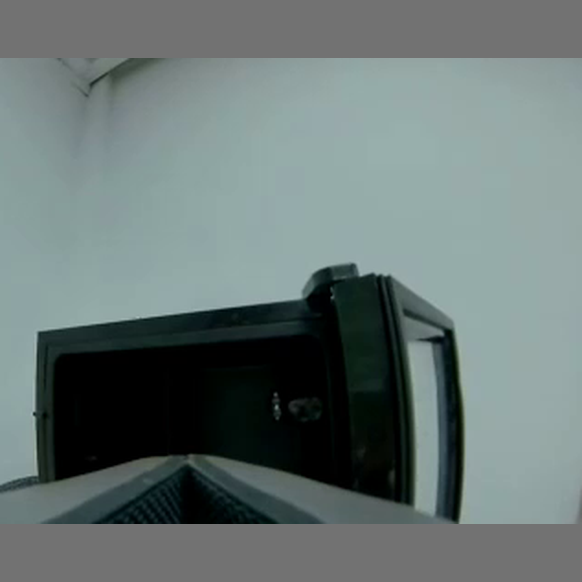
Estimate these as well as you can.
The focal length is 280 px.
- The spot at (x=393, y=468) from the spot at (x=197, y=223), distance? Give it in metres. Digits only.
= 0.908
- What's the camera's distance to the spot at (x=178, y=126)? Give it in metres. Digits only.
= 1.049
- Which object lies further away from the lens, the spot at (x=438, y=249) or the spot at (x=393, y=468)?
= spot at (x=438, y=249)
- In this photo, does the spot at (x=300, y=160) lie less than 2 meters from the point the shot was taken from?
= Yep.
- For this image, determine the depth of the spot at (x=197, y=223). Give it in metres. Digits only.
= 0.916
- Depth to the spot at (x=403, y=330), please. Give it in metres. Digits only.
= 0.206
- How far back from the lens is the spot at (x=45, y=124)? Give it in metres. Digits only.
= 0.860
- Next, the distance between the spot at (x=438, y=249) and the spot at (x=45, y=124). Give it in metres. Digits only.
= 1.660
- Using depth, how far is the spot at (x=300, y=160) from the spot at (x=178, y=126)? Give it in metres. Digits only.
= 0.567
